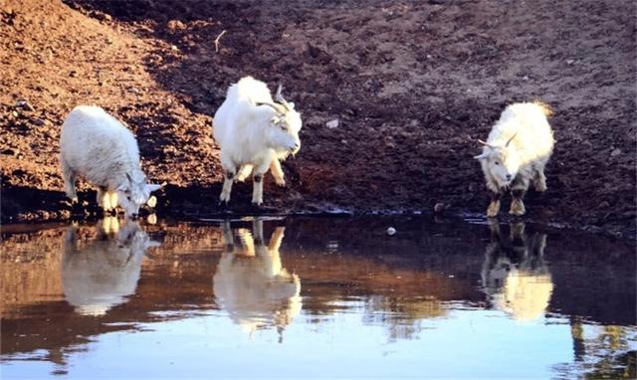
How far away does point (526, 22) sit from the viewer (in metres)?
22.4

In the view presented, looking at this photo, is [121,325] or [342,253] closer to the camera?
[121,325]

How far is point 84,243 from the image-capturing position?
1214 centimetres

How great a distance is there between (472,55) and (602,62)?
2.38 m

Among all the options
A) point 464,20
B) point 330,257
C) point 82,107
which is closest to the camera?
point 330,257

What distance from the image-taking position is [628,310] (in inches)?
379

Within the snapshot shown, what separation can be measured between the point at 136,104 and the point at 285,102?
13.3 ft

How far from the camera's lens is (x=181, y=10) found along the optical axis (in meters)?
23.9

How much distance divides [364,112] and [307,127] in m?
1.47

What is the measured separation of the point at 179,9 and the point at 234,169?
32.4 feet

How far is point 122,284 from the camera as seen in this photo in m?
10.2

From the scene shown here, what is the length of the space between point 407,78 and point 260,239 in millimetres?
8401

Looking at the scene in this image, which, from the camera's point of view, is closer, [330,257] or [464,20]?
[330,257]

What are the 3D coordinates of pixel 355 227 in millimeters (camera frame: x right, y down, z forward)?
(425, 425, 13805)

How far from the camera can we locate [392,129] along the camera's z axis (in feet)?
58.1

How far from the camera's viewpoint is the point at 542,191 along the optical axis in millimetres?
15070

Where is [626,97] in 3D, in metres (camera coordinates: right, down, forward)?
(4.63, -1.38, 18.22)

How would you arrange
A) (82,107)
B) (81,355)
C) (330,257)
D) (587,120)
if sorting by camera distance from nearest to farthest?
(81,355) → (330,257) → (82,107) → (587,120)

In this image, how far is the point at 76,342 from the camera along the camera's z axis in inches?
326

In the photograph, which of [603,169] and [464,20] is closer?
[603,169]

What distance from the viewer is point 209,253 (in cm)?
1177

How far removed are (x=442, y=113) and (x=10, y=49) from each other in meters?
7.14

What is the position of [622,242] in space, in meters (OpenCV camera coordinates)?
(3.23, 0.56, 12.88)
